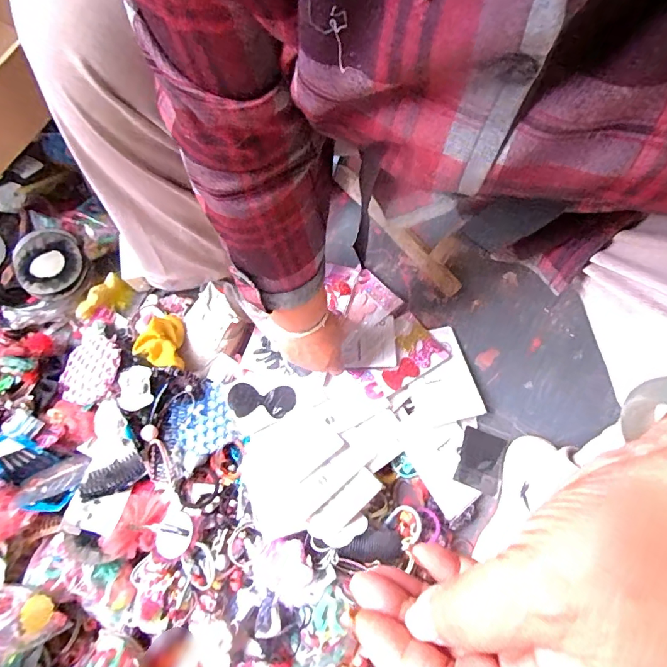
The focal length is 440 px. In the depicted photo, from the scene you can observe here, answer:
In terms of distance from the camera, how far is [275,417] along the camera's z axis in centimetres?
60.0

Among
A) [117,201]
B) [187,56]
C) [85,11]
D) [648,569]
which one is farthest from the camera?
[117,201]

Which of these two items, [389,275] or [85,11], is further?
[389,275]

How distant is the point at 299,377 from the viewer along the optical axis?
63.0cm

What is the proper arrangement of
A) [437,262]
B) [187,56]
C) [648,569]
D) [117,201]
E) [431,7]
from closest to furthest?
[648,569] → [431,7] → [187,56] → [117,201] → [437,262]

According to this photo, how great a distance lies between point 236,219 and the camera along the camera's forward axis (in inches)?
13.41

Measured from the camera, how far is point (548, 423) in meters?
0.641

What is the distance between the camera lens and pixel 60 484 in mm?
589

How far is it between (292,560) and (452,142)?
0.503 metres

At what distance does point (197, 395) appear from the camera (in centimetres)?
61.9

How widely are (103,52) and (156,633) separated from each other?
2.042ft

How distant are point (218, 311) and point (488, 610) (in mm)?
552

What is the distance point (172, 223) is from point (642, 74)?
1.339 feet

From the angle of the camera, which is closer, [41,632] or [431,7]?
[431,7]

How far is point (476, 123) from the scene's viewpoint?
186mm

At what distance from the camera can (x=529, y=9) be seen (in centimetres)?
12.6

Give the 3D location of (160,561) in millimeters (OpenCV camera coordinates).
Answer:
(-220, 290, 561)

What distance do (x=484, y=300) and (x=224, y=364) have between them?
0.416 meters

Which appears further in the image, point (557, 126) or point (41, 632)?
point (41, 632)

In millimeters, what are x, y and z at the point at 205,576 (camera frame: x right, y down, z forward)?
(-154, 292, 530)

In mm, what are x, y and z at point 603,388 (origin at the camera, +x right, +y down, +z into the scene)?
(401, 82, 655)

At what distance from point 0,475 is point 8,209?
1.326 feet

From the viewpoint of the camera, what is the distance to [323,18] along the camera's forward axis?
0.529 feet
